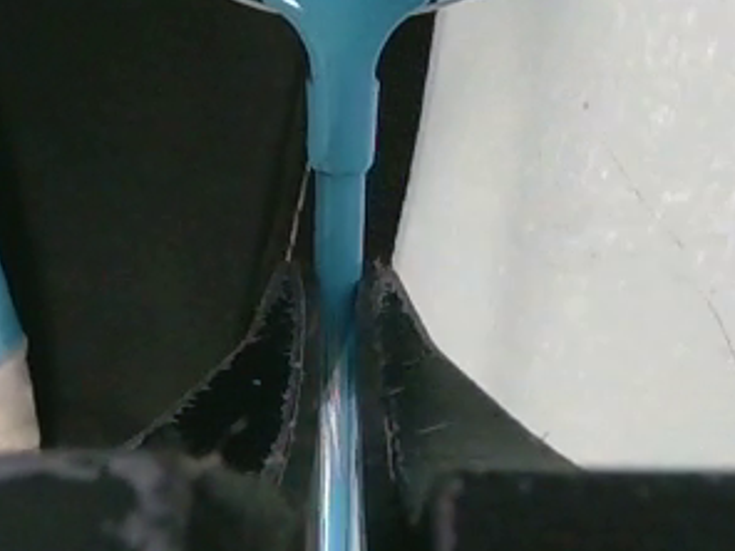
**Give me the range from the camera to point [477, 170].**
9.0 inches

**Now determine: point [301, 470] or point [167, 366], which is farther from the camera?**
point [167, 366]

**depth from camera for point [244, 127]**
8.6 inches

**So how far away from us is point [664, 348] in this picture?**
9.8 inches

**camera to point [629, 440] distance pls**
10.3 inches

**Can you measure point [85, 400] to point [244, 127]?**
3.4 inches

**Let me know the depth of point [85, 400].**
9.9 inches

